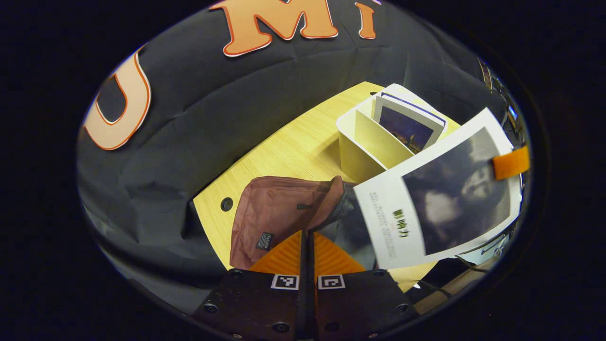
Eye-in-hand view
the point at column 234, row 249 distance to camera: 10.6 inches.
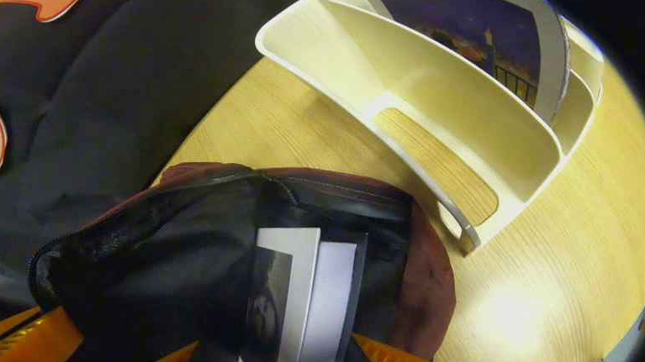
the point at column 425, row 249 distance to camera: 9.3 inches.
